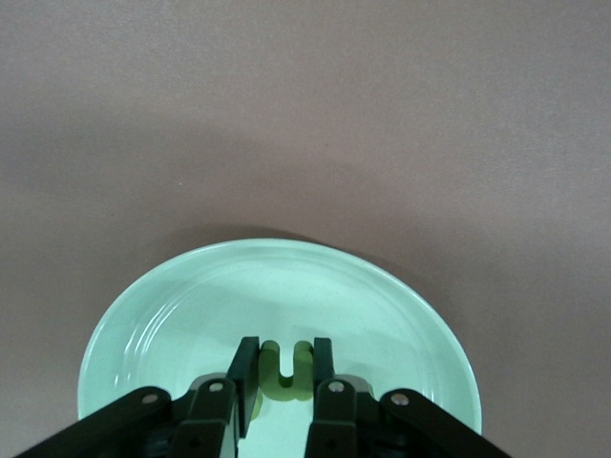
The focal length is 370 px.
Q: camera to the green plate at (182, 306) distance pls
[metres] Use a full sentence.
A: Seen from the camera, the green plate at (182, 306) lies at a depth of 0.188 m.
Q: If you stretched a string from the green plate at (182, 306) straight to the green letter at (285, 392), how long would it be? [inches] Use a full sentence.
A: The Euclidean distance from the green plate at (182, 306) to the green letter at (285, 392) measures 2.9 in.
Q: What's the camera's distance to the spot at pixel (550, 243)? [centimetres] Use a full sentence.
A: The distance from the camera to the spot at pixel (550, 243) is 17.5 cm.
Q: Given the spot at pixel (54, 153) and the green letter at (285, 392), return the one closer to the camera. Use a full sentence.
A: In this photo, of the spot at pixel (54, 153) and the green letter at (285, 392), the one closer to the camera is the green letter at (285, 392).
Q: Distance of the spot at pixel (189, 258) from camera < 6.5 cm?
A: no
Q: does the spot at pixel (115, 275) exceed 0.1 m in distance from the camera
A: yes
